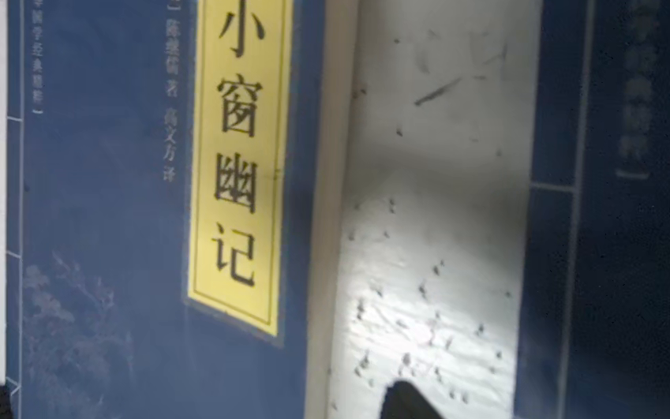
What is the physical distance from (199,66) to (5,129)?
101 millimetres

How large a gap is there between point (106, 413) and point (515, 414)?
0.406ft

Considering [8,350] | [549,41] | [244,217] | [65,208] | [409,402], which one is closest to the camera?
[409,402]

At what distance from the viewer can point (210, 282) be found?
6.03 inches

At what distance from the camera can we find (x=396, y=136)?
141mm

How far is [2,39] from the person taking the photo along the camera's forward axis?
0.568ft

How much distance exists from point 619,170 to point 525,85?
23mm

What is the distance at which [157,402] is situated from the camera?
0.561 feet

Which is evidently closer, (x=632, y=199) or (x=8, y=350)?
(x=632, y=199)

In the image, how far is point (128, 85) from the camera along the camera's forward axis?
0.149 metres

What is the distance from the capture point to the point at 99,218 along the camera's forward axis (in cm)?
16.5

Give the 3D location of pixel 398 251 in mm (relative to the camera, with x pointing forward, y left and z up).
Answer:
(148, -14, -9)

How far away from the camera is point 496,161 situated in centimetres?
13.6

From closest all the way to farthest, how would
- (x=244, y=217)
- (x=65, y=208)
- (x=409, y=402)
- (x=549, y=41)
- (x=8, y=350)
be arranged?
(x=409, y=402) < (x=549, y=41) < (x=244, y=217) < (x=65, y=208) < (x=8, y=350)

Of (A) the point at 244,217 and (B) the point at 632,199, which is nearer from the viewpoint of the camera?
(B) the point at 632,199

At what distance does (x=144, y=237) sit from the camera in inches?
6.28

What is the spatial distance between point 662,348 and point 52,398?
181 mm

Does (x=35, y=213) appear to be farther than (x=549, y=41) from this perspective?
Yes

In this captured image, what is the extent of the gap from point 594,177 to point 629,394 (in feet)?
0.134

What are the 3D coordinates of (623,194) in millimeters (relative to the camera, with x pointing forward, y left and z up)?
(123, -54, 5)

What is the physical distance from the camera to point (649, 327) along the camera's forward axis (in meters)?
0.127

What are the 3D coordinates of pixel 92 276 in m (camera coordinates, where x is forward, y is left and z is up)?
(0.172, 0.081, -0.022)

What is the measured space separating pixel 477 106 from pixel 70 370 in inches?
6.14
